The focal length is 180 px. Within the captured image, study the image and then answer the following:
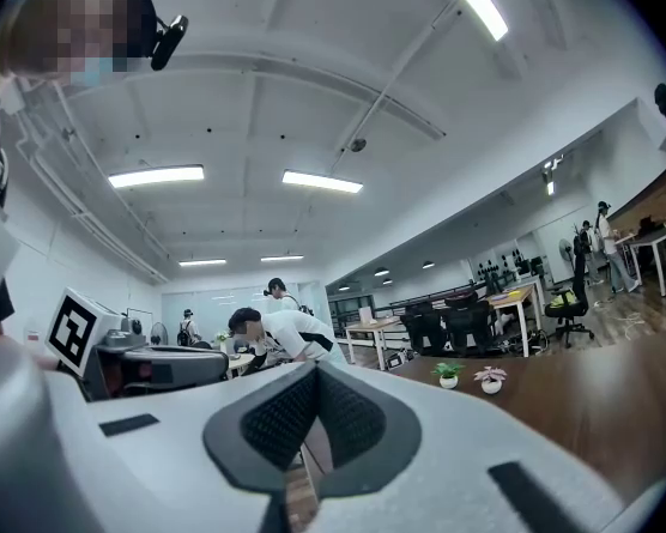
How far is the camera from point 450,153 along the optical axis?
2.49 metres

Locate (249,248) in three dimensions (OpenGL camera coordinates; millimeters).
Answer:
(-2832, 632, -5777)

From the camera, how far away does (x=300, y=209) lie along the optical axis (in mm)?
4469

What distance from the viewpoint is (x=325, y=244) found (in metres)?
6.74

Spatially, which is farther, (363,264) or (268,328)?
(363,264)

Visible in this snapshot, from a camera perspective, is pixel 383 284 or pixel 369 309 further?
pixel 383 284

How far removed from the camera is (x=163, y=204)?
2.83 m

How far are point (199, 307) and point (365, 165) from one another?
578.6 cm

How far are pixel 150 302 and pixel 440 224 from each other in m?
7.32

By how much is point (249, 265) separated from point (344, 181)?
14.553 ft

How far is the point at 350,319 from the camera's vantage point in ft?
19.38

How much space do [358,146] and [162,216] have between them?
444.9 centimetres

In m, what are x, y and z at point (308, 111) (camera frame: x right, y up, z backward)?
(-0.303, 2.200, -2.118)

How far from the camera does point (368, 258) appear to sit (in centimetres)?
468.4

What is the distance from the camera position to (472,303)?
5.301 ft

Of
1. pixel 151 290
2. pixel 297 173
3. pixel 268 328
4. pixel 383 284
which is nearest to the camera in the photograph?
pixel 268 328

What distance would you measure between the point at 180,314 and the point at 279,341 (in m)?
5.17

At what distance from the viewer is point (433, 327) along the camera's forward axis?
2.18 m

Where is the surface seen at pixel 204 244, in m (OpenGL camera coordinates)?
(-4.032, 0.714, -4.876)

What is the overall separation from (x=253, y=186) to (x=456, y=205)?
3727 millimetres

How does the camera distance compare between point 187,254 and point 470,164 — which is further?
point 187,254

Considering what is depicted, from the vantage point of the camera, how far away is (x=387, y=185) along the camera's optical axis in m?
3.78

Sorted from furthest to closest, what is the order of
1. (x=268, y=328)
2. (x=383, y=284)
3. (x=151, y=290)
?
(x=383, y=284) → (x=151, y=290) → (x=268, y=328)
